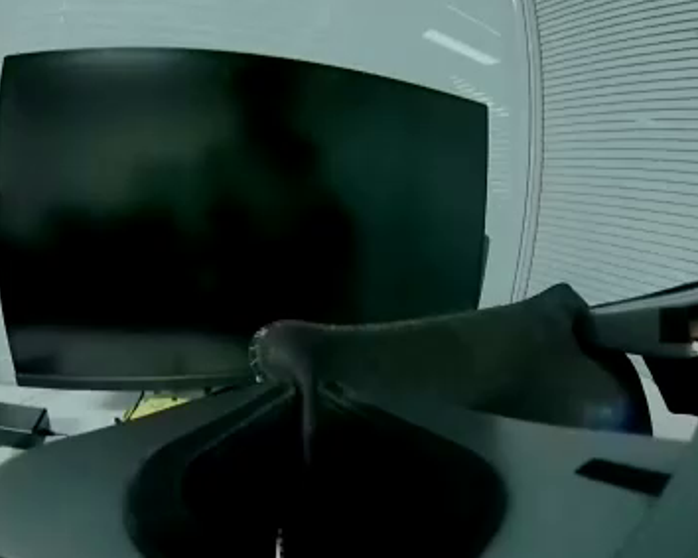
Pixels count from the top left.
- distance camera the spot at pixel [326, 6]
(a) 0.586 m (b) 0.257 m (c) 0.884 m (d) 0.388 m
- (d) 0.388 m
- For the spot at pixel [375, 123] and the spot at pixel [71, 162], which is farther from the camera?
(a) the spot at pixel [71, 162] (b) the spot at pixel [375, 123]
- (b) the spot at pixel [375, 123]
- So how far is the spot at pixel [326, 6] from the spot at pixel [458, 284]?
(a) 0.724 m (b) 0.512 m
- (b) 0.512 m
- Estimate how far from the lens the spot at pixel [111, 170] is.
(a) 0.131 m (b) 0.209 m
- (b) 0.209 m
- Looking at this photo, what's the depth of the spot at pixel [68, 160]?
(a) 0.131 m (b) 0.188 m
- (b) 0.188 m
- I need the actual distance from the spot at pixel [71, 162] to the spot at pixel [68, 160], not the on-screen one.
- 0.005 m.
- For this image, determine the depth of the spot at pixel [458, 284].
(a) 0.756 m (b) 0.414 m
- (b) 0.414 m
